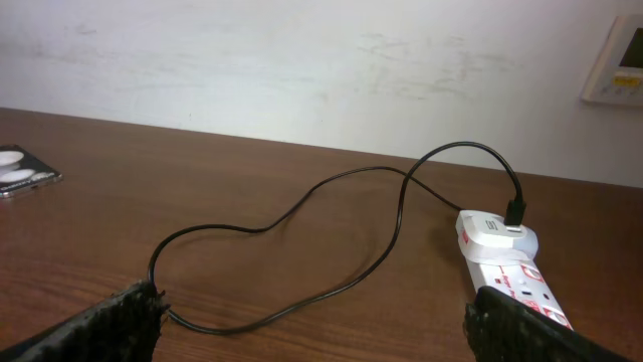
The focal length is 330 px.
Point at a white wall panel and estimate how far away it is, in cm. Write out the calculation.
Pixel: (618, 60)
Opposite edges: (611, 27), (611, 104)
Apparent span = 104 - 27 = 77 px
True span ≈ 11.8 cm
Depth = focal length × true span / apparent span = 330 × 11.8 / 77 = 50.6 cm
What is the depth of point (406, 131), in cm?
61.1
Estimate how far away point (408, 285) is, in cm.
34.1
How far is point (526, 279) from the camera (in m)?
0.32
